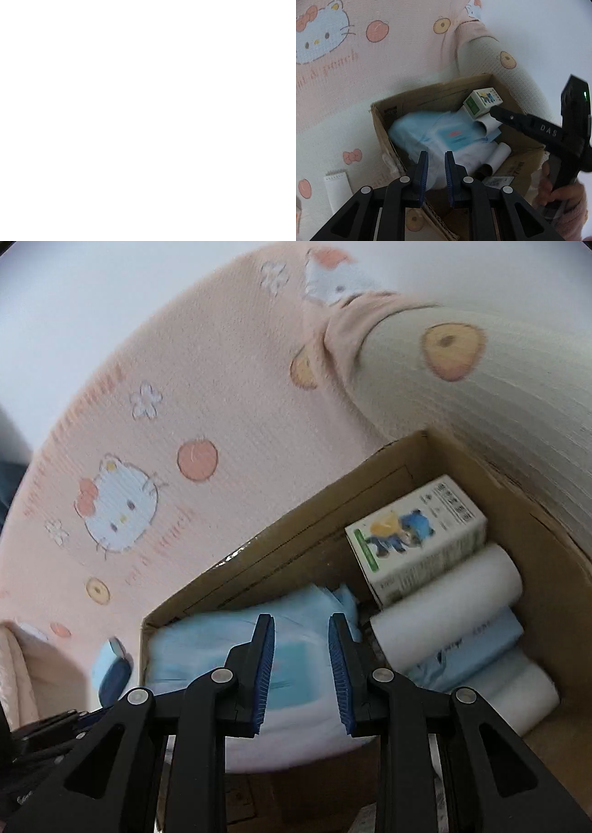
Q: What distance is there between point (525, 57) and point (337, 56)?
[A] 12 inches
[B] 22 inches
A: B
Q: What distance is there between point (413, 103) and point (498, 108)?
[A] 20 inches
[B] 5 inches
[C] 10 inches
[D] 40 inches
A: B
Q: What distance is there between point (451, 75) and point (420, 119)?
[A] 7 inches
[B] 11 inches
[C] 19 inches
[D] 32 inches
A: B
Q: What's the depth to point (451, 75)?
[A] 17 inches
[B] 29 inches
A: A
